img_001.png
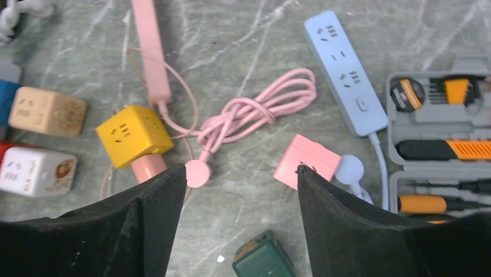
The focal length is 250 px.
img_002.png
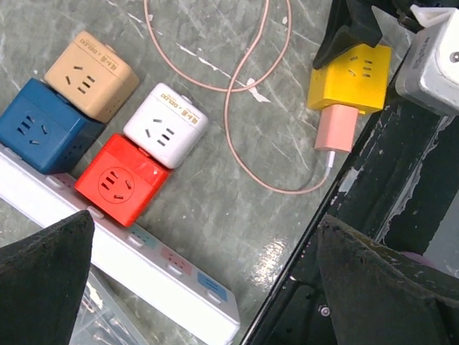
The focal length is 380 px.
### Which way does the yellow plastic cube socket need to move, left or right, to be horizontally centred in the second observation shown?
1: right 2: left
2

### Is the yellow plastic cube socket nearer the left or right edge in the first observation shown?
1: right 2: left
2

